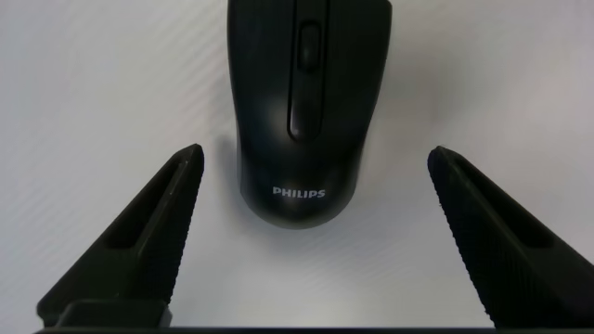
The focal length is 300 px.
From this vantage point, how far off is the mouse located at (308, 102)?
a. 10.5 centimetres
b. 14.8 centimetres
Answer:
a. 10.5 centimetres
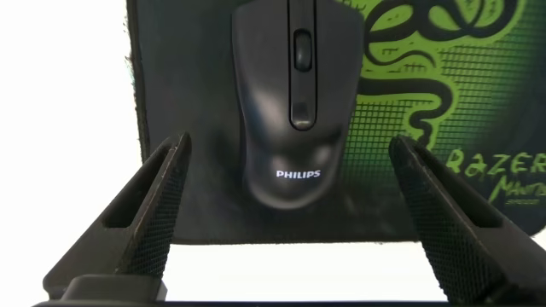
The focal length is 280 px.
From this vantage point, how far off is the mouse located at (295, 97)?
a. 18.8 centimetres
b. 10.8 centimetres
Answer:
b. 10.8 centimetres
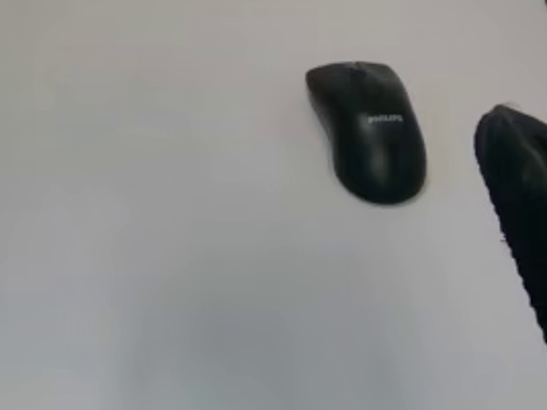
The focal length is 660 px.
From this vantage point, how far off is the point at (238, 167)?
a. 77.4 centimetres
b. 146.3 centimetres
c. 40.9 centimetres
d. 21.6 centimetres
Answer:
c. 40.9 centimetres
